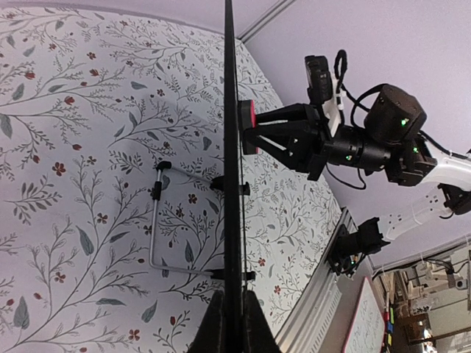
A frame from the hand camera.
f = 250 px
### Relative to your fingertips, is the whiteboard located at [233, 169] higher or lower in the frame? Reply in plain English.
The whiteboard located at [233, 169] is higher in the frame.

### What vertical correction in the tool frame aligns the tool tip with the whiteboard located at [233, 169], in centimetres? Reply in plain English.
In the end effector's frame, the vertical correction needed to align with the whiteboard located at [233, 169] is 4.6 centimetres up.

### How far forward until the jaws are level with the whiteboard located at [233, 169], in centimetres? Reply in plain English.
The approach depth from the fingertips to the whiteboard located at [233, 169] is about 2.8 centimetres.

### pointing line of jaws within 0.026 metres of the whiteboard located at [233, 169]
no

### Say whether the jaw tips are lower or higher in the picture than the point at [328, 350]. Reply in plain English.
In the picture, the jaw tips appear higher than the point at [328, 350].

